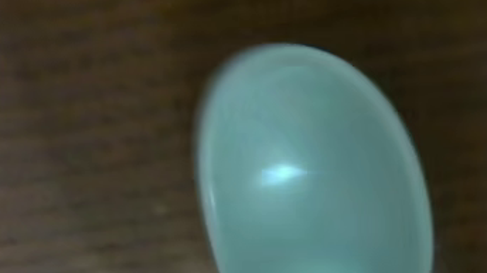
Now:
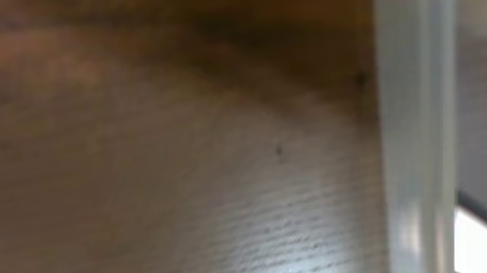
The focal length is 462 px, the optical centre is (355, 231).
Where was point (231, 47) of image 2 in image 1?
out of view
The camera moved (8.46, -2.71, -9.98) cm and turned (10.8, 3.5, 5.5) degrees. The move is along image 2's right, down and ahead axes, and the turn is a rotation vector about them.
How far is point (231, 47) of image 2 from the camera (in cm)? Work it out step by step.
Same point in image 1: out of view, so can't triangulate
Estimated depth: about 14.7 cm
